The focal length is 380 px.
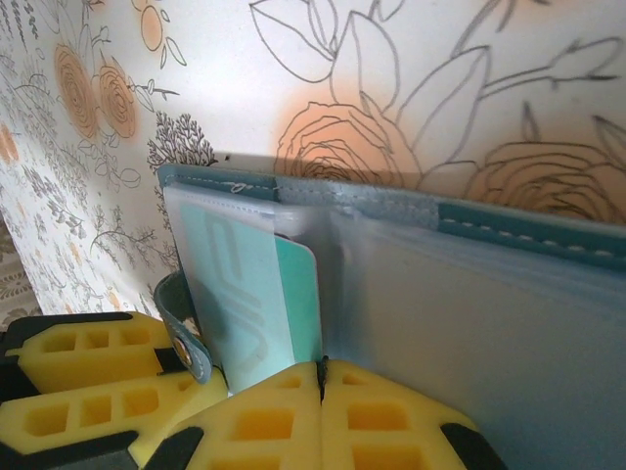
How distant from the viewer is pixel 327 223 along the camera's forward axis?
0.083m

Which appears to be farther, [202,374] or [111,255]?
[111,255]

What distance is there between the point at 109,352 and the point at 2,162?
30.9 cm

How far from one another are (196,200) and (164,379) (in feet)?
0.203

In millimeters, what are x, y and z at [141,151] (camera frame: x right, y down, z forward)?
(-66, -31, 143)

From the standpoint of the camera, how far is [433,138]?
66 millimetres

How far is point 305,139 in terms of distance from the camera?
86mm

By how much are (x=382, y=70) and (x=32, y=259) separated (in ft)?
1.552

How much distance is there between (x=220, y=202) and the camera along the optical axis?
3.80 inches

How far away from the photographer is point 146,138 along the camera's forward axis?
0.449 feet

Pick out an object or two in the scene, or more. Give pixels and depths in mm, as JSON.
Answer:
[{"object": "teal card", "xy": [296, 304], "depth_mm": 88}]

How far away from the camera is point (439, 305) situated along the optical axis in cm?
6.9

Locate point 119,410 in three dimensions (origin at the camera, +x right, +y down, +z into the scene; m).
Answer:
(-0.057, 0.051, 0.109)

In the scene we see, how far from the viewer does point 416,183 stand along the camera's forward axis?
71 mm

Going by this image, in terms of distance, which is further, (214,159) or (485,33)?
(214,159)

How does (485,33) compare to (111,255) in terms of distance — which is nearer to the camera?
(485,33)

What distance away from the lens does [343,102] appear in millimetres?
76

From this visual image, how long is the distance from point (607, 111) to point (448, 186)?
2.4 centimetres
